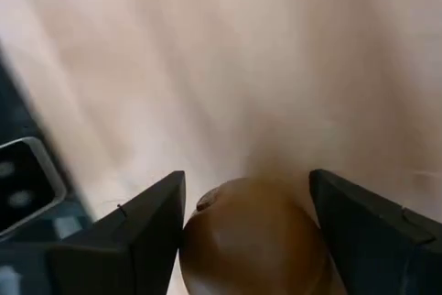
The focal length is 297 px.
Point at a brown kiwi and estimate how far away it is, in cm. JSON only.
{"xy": [253, 239], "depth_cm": 8.0}
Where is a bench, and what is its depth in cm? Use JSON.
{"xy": [294, 66], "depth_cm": 9.3}
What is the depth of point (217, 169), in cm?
12.1
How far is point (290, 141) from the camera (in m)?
0.103
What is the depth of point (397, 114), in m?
0.086
